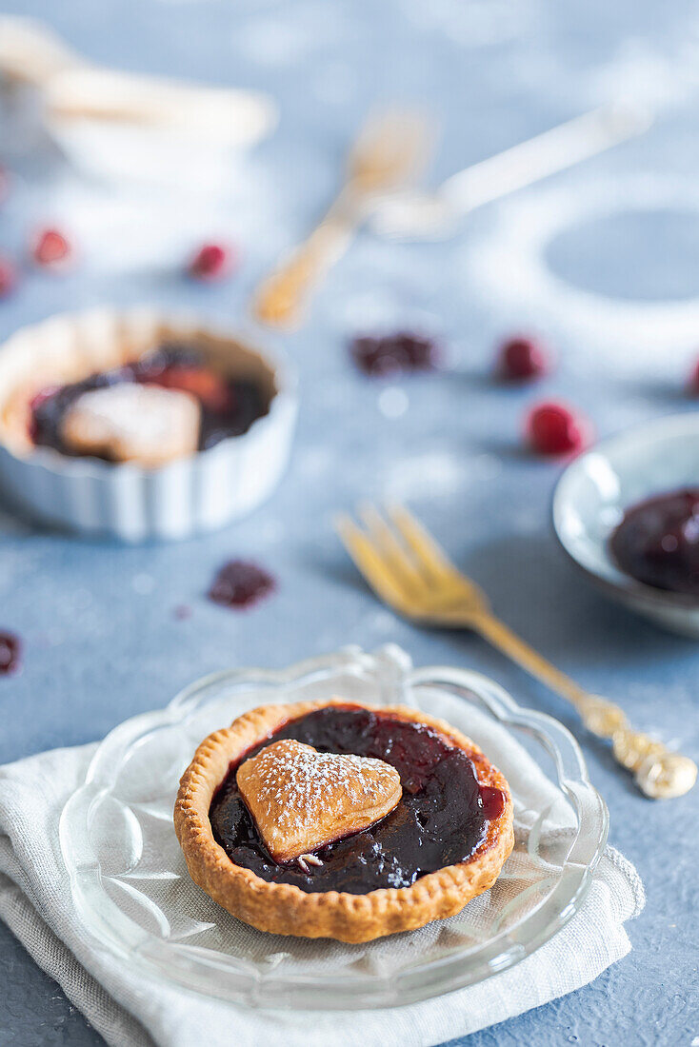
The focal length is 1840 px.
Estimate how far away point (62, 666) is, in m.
0.628
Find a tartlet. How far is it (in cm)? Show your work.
Location: (363, 856)
Opposite edges: (177, 827), (510, 824)
Size in the image = √((510 − 177)² + (827 − 824)²) = 333 px
Real size ≈ 9.2 cm
Depth = focal length × real size ÷ size in the image = 1840 × 9.2 ÷ 333 = 50.8 cm
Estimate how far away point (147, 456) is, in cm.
68.5
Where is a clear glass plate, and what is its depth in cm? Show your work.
Location: (325, 972)
Opposite edges: (65, 859), (606, 829)
Size in the image = √((606 − 65)² + (859 − 829)²) = 542 px
Real size ≈ 15.1 cm
Depth = focal length × real size ÷ size in the image = 1840 × 15.1 ÷ 542 = 51.3 cm
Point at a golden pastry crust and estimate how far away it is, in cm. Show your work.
Location: (328, 902)
Opposite edges: (174, 815), (494, 878)
Size in the image = √((494 − 174)² + (878 − 815)²) = 326 px
Real size ≈ 8.7 cm
Depth = focal length × real size ÷ size in the image = 1840 × 8.7 ÷ 326 = 49.1 cm
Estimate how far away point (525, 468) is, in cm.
74.8
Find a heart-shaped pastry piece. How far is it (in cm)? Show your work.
Location: (313, 795)
Opposite edges: (244, 799), (402, 791)
Size in the image = √((402 − 244)² + (799 − 791)²) = 158 px
Real size ≈ 4.3 cm
Depth = focal length × real size ÷ size in the image = 1840 × 4.3 ÷ 158 = 50.1 cm
